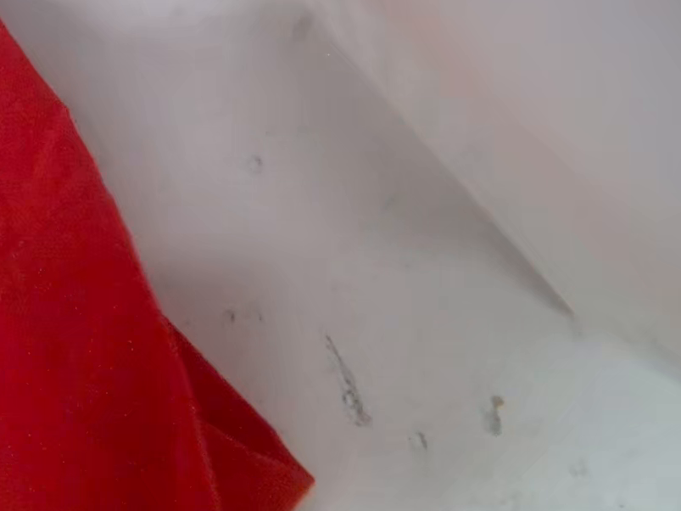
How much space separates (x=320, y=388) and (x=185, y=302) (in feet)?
0.122

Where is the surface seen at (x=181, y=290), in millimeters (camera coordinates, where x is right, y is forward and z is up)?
(-39, 132, -8)

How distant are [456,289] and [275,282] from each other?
0.042m

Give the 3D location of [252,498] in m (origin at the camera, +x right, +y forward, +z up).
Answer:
(-0.020, 0.125, -0.052)

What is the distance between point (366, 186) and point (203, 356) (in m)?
0.054

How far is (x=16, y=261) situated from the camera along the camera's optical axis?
118 millimetres

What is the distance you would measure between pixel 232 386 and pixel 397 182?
0.195 feet

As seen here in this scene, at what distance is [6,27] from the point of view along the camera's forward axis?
13.3cm

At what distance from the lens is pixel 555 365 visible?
142 millimetres

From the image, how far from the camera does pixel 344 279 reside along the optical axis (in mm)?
138

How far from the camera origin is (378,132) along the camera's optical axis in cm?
14.4

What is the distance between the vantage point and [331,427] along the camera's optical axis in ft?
0.437

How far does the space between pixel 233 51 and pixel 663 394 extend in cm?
12.4

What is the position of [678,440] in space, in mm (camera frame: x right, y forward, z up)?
(72, 143, -39)

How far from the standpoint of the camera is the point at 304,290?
0.448 ft

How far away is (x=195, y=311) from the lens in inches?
5.21

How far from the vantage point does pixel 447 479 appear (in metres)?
0.135
